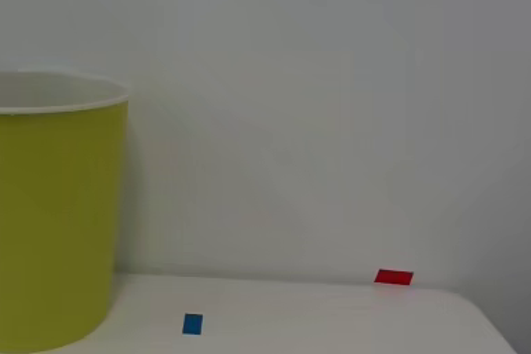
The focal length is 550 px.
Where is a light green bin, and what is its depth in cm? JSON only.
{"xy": [21, 212], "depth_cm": 44.5}
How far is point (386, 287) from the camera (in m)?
0.622
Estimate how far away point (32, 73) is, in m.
0.560
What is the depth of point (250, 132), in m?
0.570
